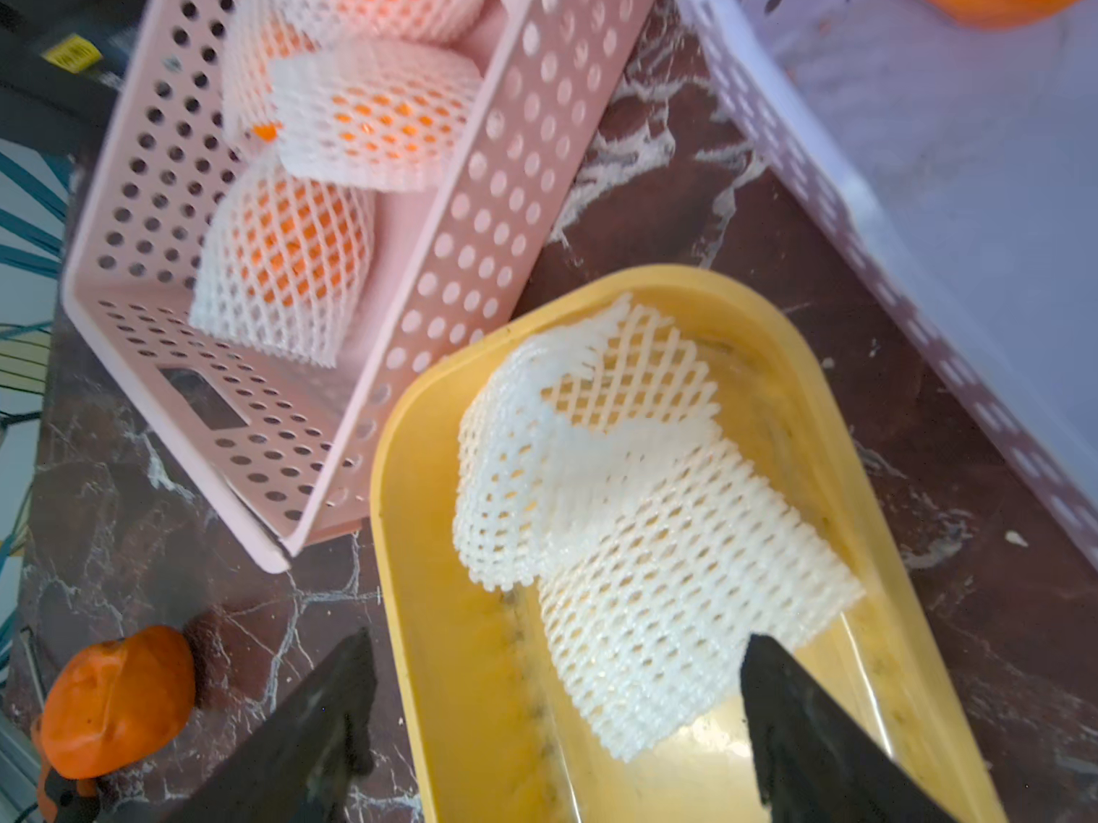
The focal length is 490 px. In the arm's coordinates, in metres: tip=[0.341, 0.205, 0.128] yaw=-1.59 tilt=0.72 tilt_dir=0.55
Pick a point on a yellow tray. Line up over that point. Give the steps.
Yellow tray: pixel (509, 755)
Going straight down, the gripper lands at: (655, 570)
Gap right in the image ≈ -0.066 m
Gap up in the image ≈ -0.079 m
Image right, in the arm's axes = (cos(yaw), sin(yaw)) = (cos(-1.59), sin(-1.59)) = (-0.019, -1.000)
Image up, in the arm's axes = (-sin(yaw), cos(yaw)) = (1.000, -0.019)
Move = gap right × image right + gap up × image up = -0.066 × (-0.019, -1.000) + (-0.079) × (1.000, -0.019) = (-0.078, 0.068) m
Target = tip + move = (0.341, 0.205) + (-0.078, 0.068) = (0.263, 0.273) m
Length of the move = √((-0.078)² + 0.068²) = 0.103 m
Lined up already (within 0.02 m)? 0.103 ≥ 0.02, so no
